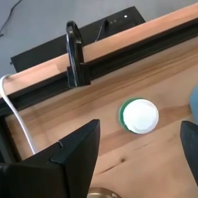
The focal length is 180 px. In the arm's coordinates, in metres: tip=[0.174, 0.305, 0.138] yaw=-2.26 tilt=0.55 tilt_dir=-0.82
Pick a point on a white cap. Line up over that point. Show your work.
White cap: at (138, 115)
Where the gripper would land: (136, 132)
Gap right in the picture ≈ 0.001 m
Gap up in the picture ≈ 0.013 m
Picture right, in the arm's axes = (cos(yaw), sin(yaw)) = (cos(-2.26), sin(-2.26)) = (-0.636, -0.772)
Picture up, in the arm's axes = (-sin(yaw), cos(yaw)) = (0.772, -0.636)
Move = gap right × picture right + gap up × picture up = 0.001 × (-0.636, -0.772) + 0.013 × (0.772, -0.636) = (0.009, -0.009) m
Goal = tip + move = (0.174, 0.305) + (0.009, -0.009) = (0.183, 0.296) m
Length of the move = √(0.009² + (-0.009)²) = 0.013 m
Already lined up (within 0.02 m)? 0.013 < 0.02, so yes
